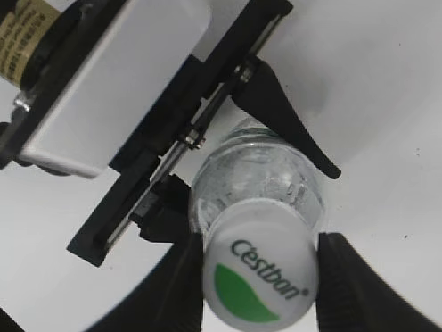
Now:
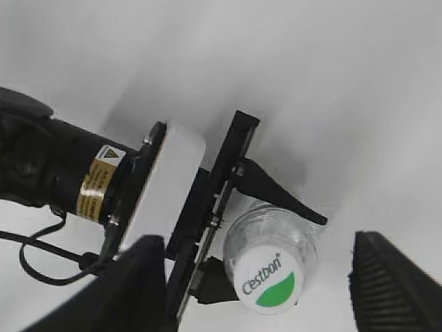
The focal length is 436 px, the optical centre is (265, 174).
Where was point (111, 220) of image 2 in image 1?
[19, 100]
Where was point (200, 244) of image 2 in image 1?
[162, 159]
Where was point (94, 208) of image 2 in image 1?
[14, 66]
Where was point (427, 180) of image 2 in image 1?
out of view
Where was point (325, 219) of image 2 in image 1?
[339, 171]
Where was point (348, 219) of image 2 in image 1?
[359, 172]
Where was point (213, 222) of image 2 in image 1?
[189, 138]
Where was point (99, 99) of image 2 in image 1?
out of view
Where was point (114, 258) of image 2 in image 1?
[12, 165]
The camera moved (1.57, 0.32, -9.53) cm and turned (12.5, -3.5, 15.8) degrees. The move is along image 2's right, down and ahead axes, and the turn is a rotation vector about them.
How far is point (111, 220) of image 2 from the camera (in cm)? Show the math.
In image 1: (19, 100)
Lens distortion: small
With the camera's turn undone = (19, 100) rotated by (-12.5, 3.5, -15.8) degrees = (54, 260)
Shift in x = 54 - 111 = -57 px
Pixels from centre = 54 - 265 = -211 px
Depth = (focal length * move right - pixels from centre * move ahead) / shift = (436 * 1.57 - (-211) * (-9.53)) / (-57) = (684.52 - 2010.83) / (-57) = -1326.31 / (-57) = 23.3 cm
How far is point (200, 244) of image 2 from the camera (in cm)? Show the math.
In image 1: (162, 159)
Lens distortion: small
With the camera's turn undone = (162, 159) rotated by (-12.5, 3.5, -15.8) degrees = (200, 279)
Shift in y = 279 - 244 = 35 px
Pixels from centre = 279 - 174 = 105 px
Depth = (focal length * move down - pixels from centre * move ahead) / shift = (436 * 0.32 - 105 * (-9.53)) / 35 = (139.52 - (-1000.65)) / 35 = 1140.17 / 35 = 32.6 cm
